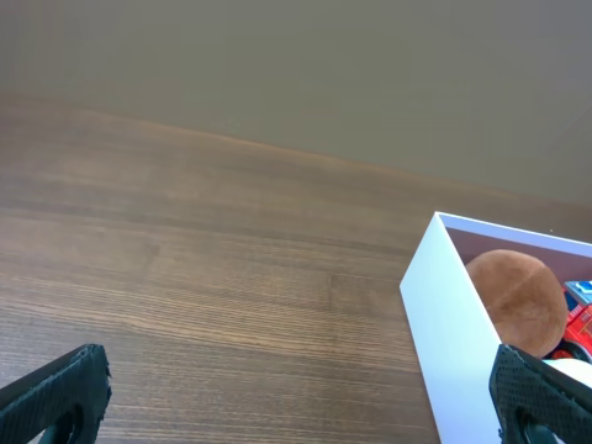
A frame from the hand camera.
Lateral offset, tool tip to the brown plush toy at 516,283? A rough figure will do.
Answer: My estimate is 17 cm right.
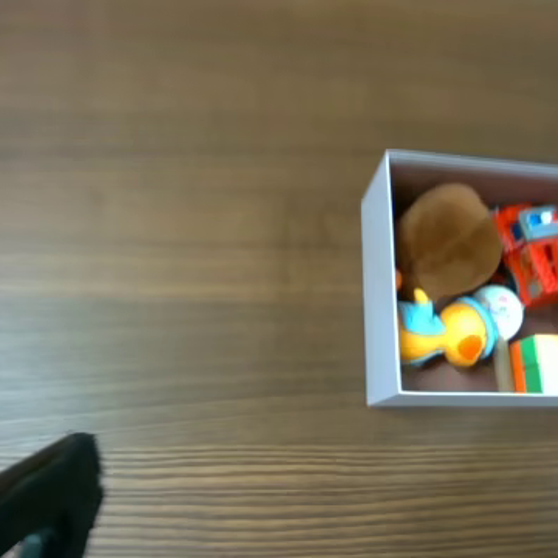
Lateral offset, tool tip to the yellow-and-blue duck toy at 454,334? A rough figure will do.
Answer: My estimate is 10 cm right.
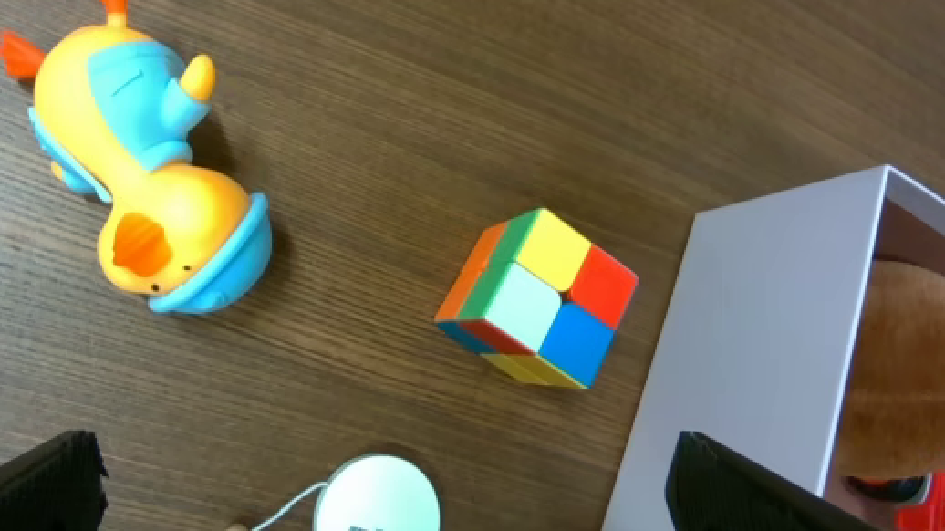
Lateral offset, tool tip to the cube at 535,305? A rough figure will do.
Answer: My estimate is 5 cm right.
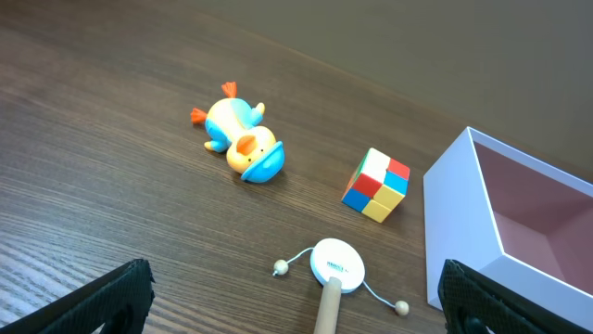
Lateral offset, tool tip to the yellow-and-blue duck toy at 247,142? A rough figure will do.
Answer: My estimate is 5 cm left.
